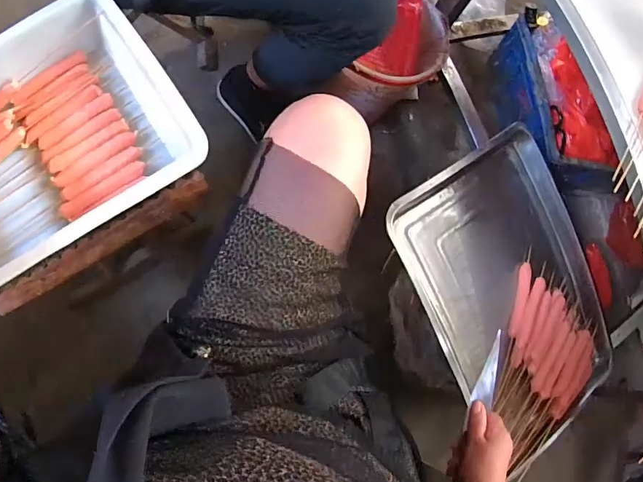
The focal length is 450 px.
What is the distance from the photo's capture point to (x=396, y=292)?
77.7cm

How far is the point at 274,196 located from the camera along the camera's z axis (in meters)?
0.413

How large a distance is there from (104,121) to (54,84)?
94 mm

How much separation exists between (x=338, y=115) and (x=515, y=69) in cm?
72.5

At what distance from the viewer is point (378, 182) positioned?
95.5cm

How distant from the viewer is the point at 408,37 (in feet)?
2.363

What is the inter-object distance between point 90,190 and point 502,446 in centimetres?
59.0

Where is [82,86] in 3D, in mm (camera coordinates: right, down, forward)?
(-299, -204, 492)

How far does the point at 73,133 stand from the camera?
1.587ft

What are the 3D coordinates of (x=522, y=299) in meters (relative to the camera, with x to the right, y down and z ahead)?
(0.328, 0.092, 0.661)

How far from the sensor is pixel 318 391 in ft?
1.275

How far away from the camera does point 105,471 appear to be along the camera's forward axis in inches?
6.85

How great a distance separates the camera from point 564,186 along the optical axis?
1.084m

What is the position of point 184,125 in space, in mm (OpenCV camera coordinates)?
(-140, -121, 441)

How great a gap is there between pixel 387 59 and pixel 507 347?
506 millimetres

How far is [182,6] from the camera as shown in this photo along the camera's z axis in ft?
1.830
